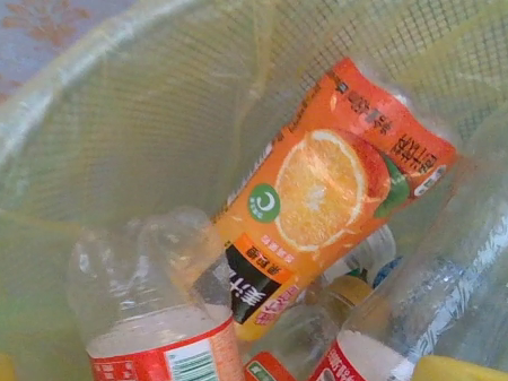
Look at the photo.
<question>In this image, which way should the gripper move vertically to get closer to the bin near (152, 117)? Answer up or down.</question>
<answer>Up</answer>
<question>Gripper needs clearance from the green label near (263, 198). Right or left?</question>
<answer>Left</answer>
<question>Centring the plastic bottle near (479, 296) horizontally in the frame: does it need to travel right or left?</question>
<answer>Left</answer>
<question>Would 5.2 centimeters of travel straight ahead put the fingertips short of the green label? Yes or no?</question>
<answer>Yes</answer>
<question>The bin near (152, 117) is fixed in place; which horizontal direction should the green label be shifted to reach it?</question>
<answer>Left</answer>
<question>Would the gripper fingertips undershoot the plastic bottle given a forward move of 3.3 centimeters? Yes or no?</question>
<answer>Yes</answer>
